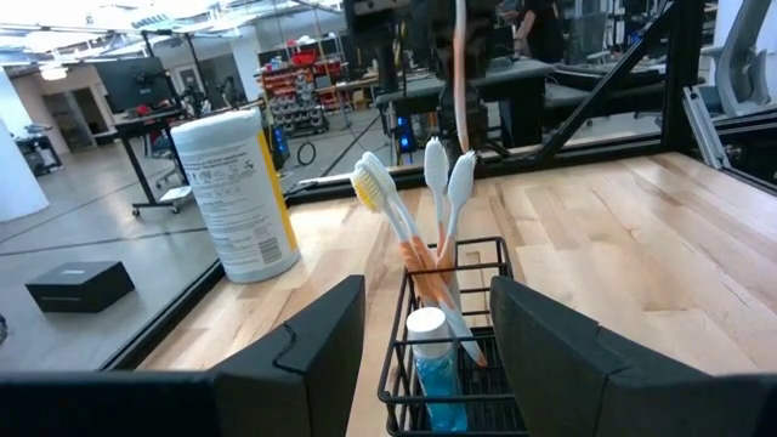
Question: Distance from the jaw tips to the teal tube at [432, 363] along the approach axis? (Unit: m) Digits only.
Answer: 0.084

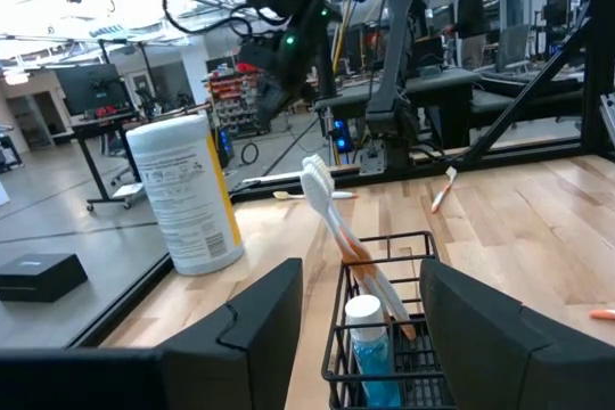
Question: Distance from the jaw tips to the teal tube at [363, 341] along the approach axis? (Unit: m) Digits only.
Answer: 0.095

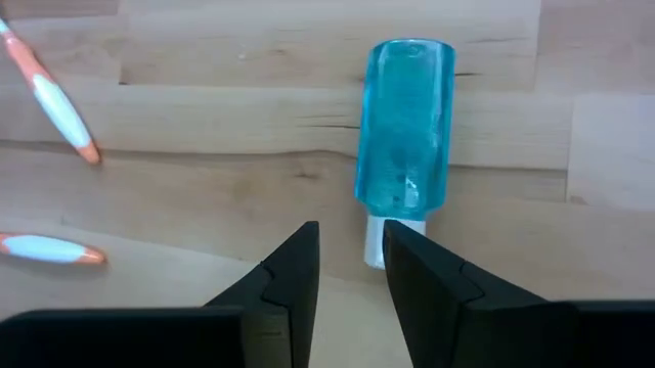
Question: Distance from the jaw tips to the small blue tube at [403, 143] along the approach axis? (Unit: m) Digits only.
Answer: 0.025

